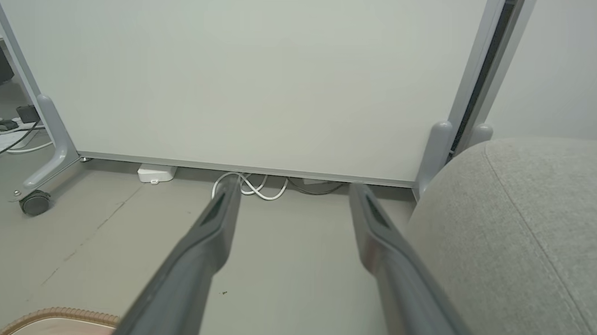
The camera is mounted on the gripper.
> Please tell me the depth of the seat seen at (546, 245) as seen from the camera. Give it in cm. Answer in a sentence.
It's 18.5 centimetres away.
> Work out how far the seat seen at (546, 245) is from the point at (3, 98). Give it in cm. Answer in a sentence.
My estimate is 212.3 centimetres.
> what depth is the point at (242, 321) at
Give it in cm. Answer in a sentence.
The point at (242, 321) sits about 46.3 centimetres away.
